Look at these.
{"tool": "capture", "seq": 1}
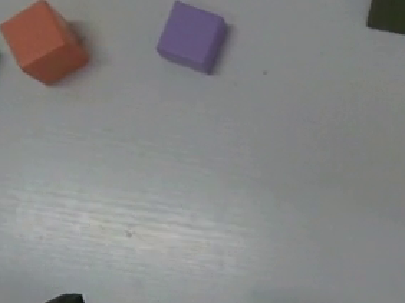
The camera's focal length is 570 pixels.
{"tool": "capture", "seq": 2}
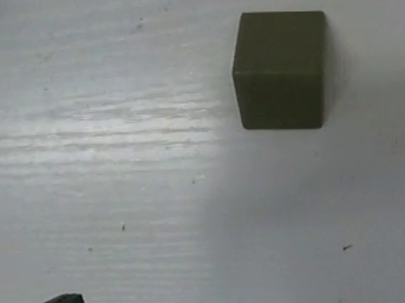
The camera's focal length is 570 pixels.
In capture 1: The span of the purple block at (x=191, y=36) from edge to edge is 3.3cm.
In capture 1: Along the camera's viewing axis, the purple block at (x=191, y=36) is 30.8cm out.
